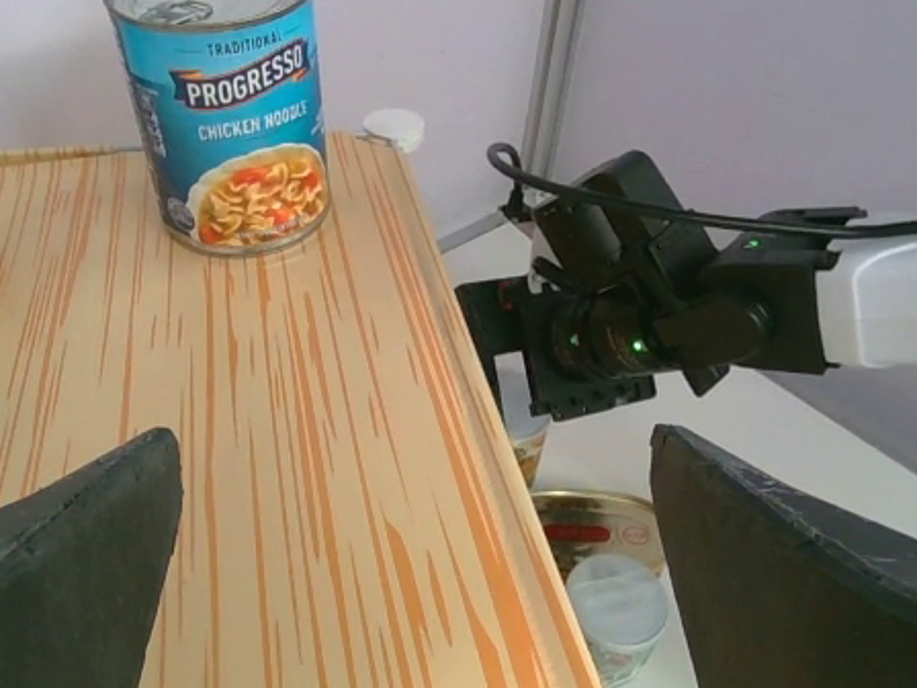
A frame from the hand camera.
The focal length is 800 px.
How far must the fingertips go to be at the can seen at <211, 21>?
A. 23 centimetres B. 16 centimetres C. 12 centimetres D. 8 centimetres
A
